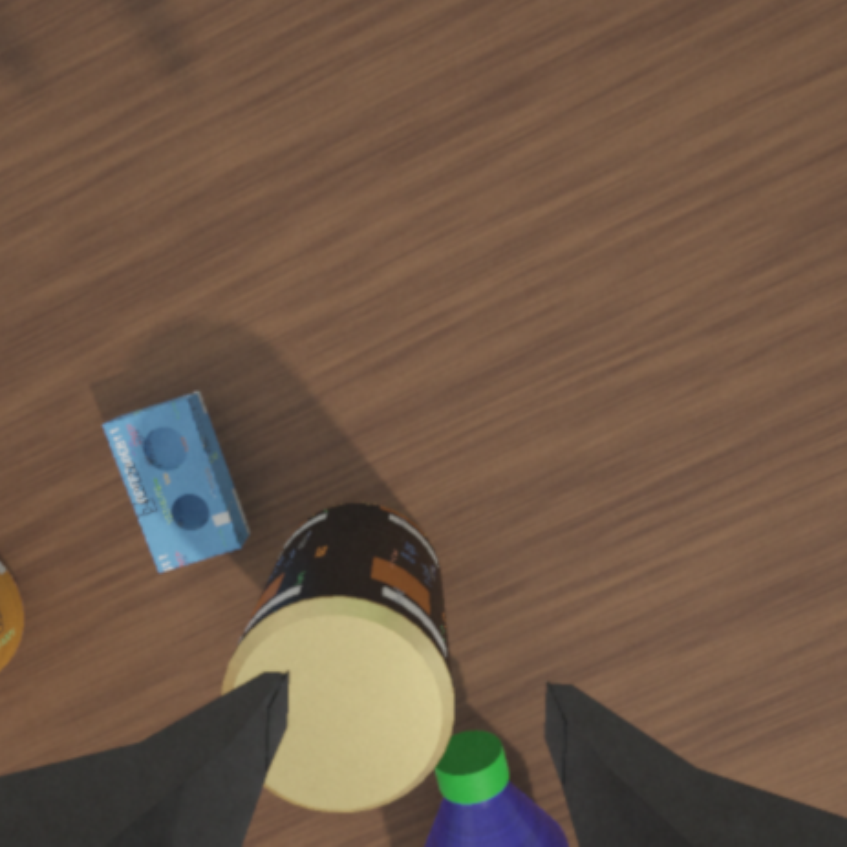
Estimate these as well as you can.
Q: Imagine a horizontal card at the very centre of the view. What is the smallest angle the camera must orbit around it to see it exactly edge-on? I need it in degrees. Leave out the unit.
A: 79
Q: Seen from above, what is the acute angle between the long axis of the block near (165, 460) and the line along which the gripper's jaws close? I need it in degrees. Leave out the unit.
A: 71
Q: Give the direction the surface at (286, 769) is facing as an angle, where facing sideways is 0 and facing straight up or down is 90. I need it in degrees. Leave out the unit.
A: 90
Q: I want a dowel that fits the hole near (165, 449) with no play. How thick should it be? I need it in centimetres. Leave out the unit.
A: 1.9
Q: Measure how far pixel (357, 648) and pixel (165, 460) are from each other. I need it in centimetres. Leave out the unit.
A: 13.5
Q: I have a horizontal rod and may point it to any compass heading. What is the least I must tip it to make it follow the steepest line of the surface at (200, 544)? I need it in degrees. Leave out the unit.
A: 0
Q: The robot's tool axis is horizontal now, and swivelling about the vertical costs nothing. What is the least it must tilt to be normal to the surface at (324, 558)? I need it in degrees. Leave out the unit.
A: 0
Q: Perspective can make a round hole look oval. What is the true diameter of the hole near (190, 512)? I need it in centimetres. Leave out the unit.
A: 1.6
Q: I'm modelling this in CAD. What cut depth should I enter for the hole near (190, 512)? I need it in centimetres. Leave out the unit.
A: 1.3
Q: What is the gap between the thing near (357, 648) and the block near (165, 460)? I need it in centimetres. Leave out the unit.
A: 1.6
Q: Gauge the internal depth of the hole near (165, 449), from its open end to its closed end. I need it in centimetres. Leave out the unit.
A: 0.6
